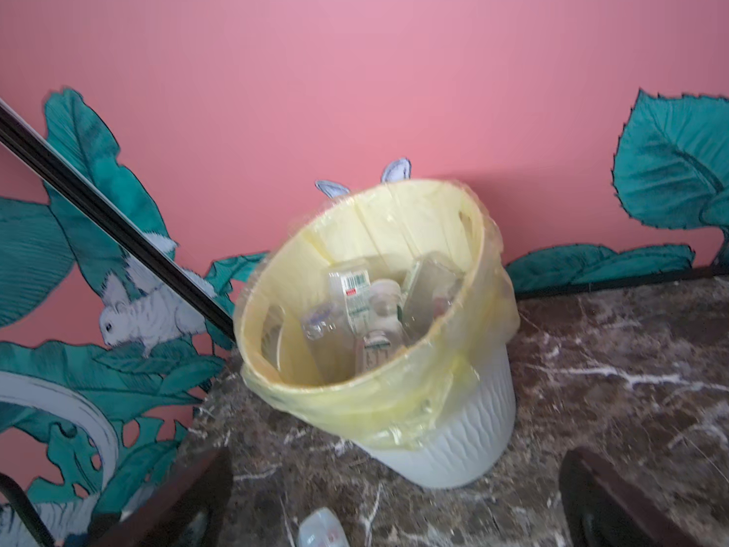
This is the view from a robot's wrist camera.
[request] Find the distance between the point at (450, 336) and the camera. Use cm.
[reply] 23.6 cm.
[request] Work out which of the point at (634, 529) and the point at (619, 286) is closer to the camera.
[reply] The point at (634, 529).
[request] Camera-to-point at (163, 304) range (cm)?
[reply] 79.6 cm.
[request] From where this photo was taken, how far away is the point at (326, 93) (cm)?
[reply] 46.3 cm.
